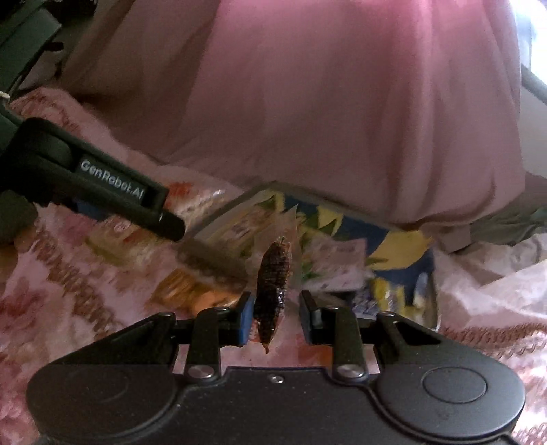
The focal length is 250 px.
* **farther one between the dark snack at x=273, y=290 and the point at x=321, y=262:** the point at x=321, y=262
* **farther one between the point at x=240, y=315 and the point at x=312, y=355:** the point at x=312, y=355
* **farther one between the point at x=434, y=234 and the point at x=157, y=257:** the point at x=434, y=234
* **the point at x=181, y=61 distance to camera:** 59 centimeters
* **range to the point at x=207, y=28:** 52 centimeters
